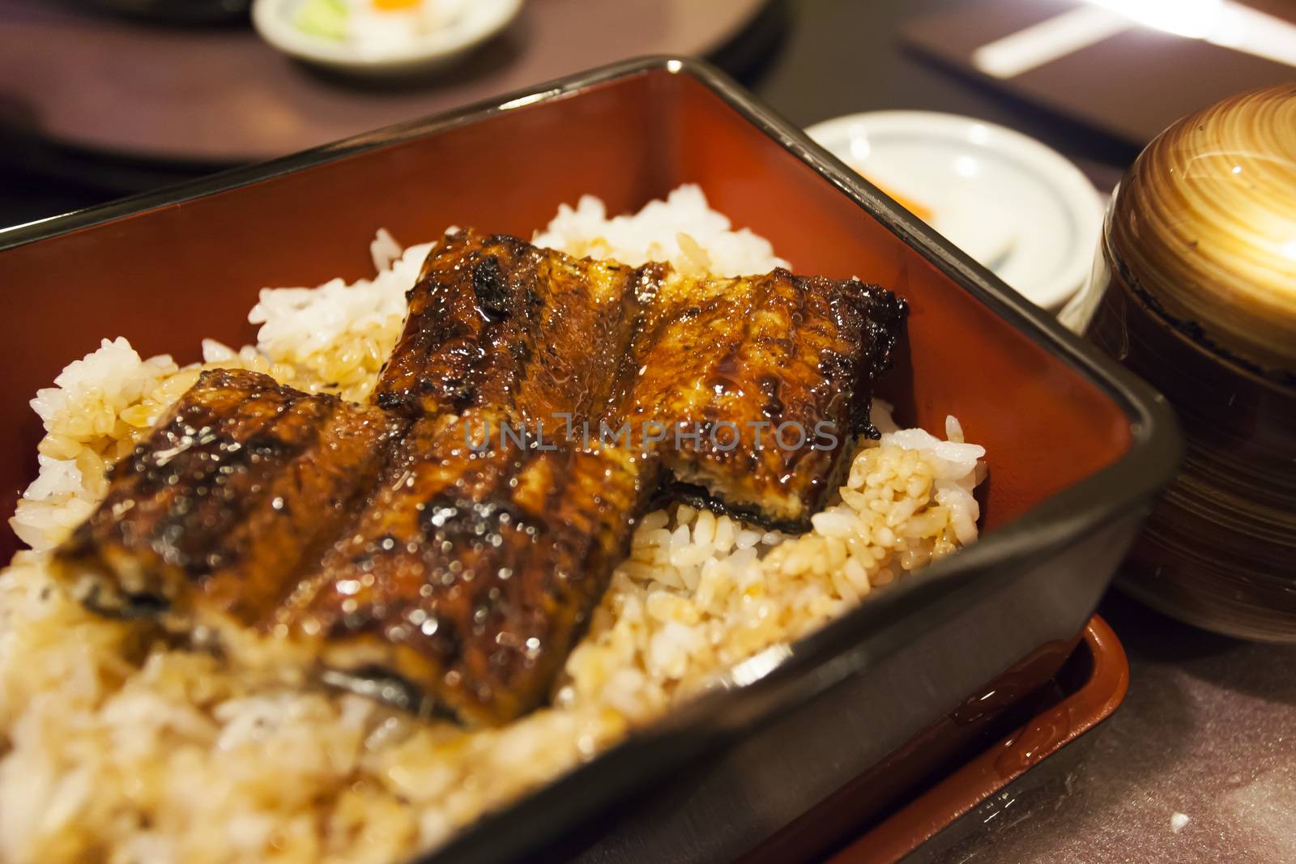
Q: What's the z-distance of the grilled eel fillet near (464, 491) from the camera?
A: 16.3 cm
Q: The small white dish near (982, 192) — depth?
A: 30.9 cm
